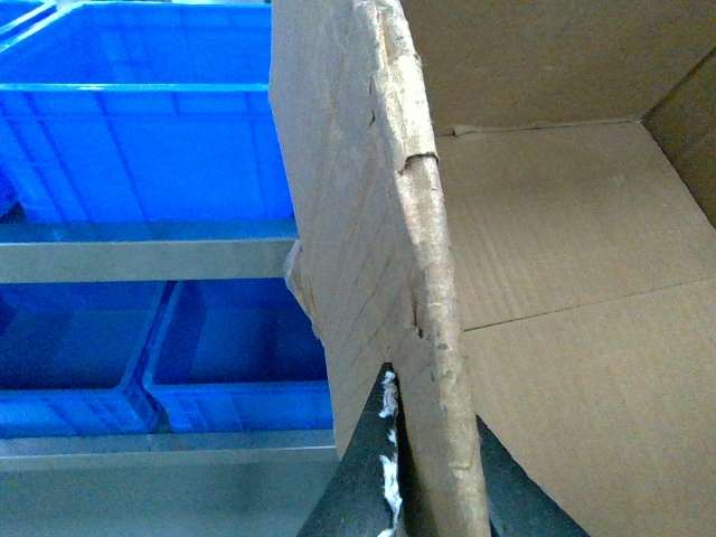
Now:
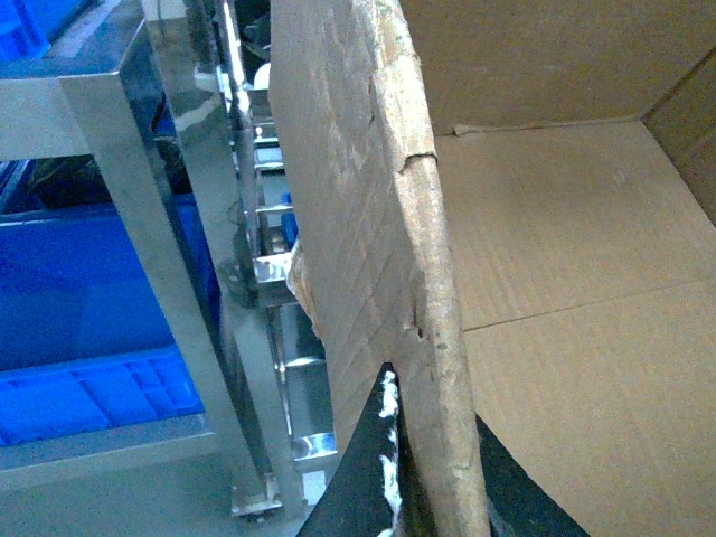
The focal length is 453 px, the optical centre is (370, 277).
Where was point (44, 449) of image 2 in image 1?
[266, 454]
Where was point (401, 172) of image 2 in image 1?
moved
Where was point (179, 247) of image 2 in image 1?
hidden
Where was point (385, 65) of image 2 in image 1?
moved
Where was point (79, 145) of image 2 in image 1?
hidden
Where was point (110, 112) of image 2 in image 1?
hidden
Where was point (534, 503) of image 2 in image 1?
on the gripper
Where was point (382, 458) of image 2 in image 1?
on the gripper
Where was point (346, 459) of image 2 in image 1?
on the gripper
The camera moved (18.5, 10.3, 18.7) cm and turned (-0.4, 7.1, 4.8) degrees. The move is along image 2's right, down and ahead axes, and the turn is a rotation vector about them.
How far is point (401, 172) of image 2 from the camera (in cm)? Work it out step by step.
In image 1: it moved, so can't triangulate
Estimated depth ≈ 7.6 cm
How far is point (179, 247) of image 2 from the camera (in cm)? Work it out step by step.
In image 1: hidden, so can't triangulate
Estimated depth ≈ 39.3 cm
